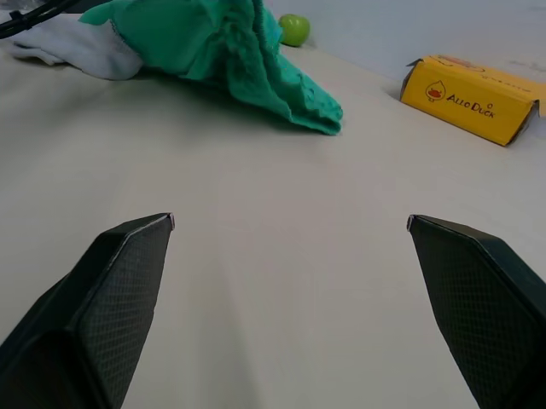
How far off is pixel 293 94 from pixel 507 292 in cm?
34.3

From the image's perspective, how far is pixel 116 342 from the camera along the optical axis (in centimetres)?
6.5

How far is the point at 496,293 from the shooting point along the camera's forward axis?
6.4cm

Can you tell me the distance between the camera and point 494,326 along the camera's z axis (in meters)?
0.064

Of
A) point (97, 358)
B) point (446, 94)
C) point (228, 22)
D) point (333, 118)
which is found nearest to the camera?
point (97, 358)

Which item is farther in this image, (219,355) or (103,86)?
(103,86)

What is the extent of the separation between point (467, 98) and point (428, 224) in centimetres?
54.9

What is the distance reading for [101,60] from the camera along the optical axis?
42.9cm

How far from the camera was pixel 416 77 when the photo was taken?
58.0cm

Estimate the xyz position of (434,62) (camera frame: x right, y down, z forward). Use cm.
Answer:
(27.9, -23.6, 57.3)

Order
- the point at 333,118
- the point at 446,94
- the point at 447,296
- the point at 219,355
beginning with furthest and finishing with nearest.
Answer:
1. the point at 446,94
2. the point at 333,118
3. the point at 219,355
4. the point at 447,296

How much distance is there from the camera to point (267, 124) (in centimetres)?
40.0

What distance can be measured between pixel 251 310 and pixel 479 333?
13.7 cm

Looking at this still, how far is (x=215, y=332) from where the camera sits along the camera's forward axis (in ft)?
0.567

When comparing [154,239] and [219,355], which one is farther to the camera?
[219,355]

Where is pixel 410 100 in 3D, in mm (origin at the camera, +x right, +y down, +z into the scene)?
(247, -177, 597)

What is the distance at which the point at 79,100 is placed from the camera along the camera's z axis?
358mm

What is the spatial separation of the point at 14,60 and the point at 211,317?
1.389 ft

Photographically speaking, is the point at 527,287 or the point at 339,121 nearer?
the point at 527,287

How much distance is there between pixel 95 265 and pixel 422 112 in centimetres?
62.6

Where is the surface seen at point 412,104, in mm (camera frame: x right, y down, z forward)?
(250, -170, 597)

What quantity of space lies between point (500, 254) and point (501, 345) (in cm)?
1.8

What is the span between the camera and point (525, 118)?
496 mm
